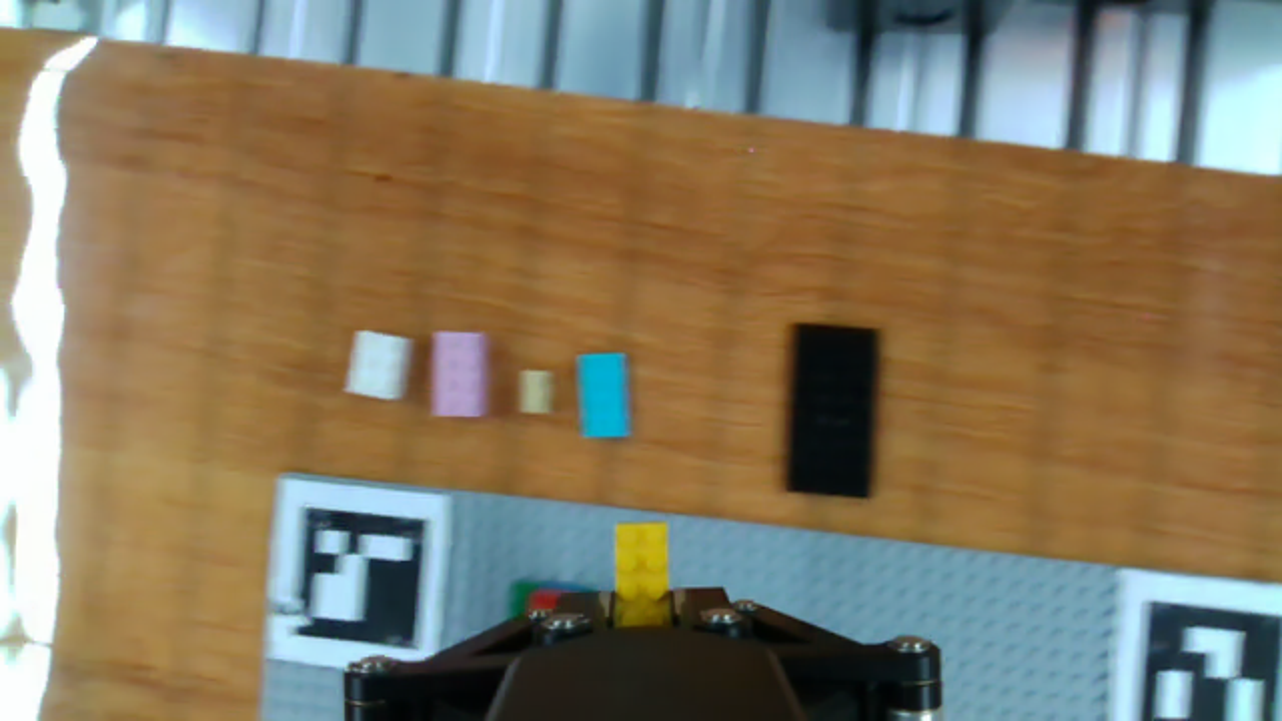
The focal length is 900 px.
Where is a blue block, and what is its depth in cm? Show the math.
Pixel: (603, 367)
Opposite edges: (601, 355), (606, 437)
Size in pixels = √((606 − 601)² + (437 − 355)²) = 82 px
True size ≈ 3.1 cm
Depth = focal length × true size / size in pixels = 900 × 3.1 / 82 = 34.0 cm
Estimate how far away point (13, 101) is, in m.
0.370
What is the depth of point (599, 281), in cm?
35.1
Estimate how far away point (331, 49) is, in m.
0.363
